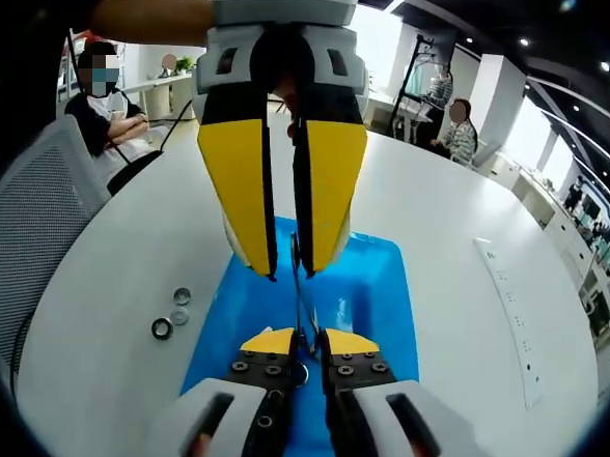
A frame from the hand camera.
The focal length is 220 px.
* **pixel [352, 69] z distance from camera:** 8 cm
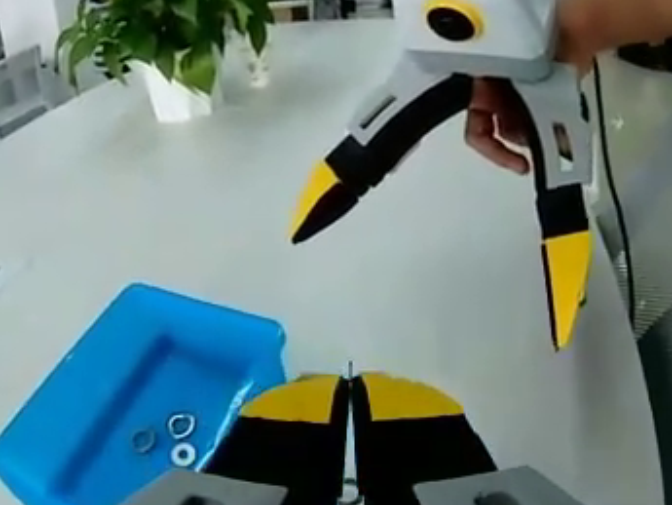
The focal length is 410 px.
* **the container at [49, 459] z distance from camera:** 18 cm
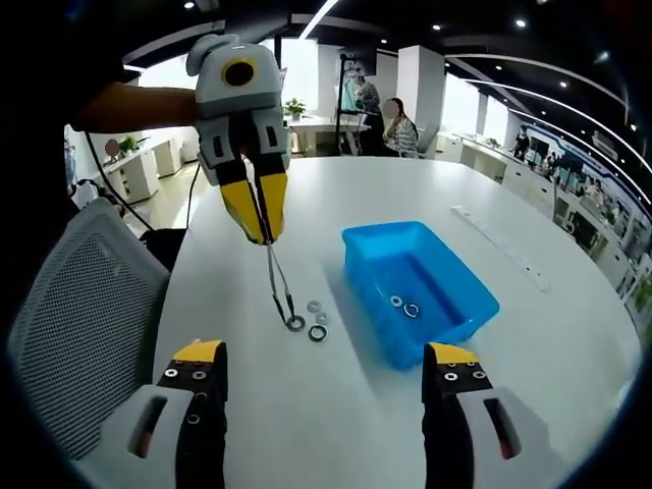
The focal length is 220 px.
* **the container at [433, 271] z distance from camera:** 26 cm
